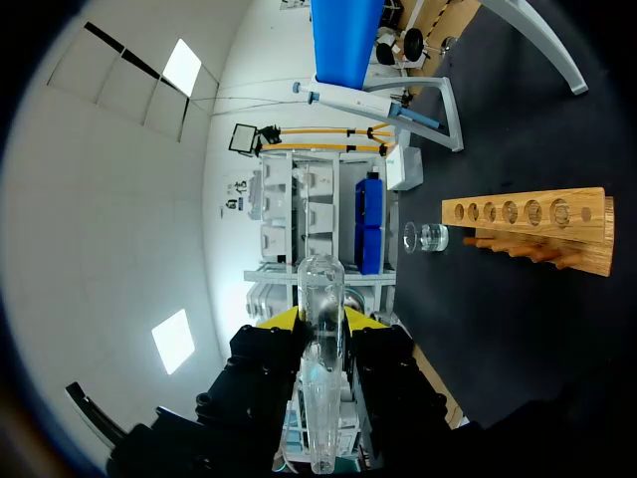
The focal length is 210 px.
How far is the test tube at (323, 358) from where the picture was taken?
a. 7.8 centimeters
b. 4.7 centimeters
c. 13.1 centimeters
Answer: c
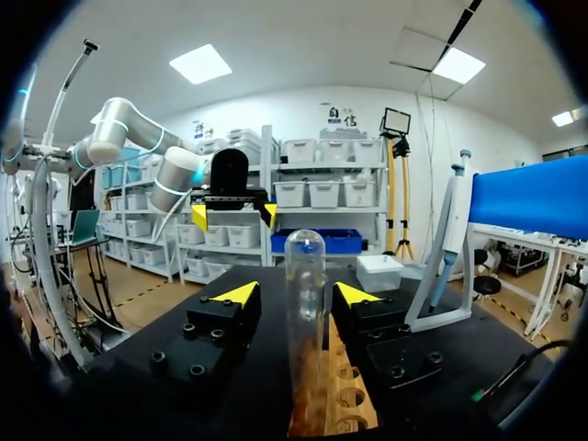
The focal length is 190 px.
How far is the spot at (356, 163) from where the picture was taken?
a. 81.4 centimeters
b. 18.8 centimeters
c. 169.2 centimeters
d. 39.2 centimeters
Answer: c
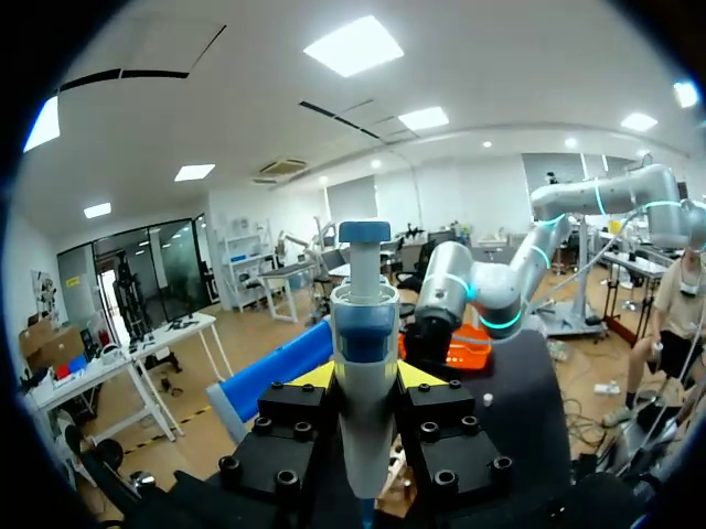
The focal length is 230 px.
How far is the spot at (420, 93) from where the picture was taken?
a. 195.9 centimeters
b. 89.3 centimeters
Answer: a
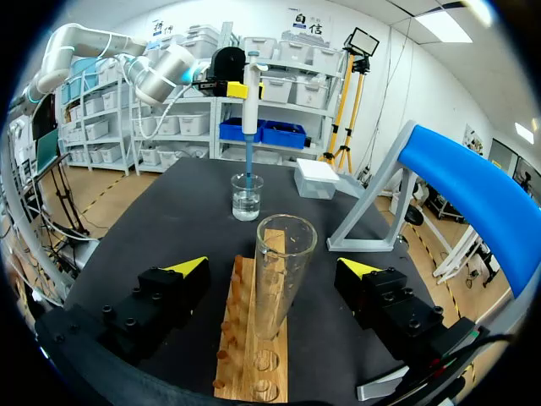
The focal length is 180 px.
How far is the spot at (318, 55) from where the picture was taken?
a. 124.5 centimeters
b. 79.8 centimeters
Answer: a
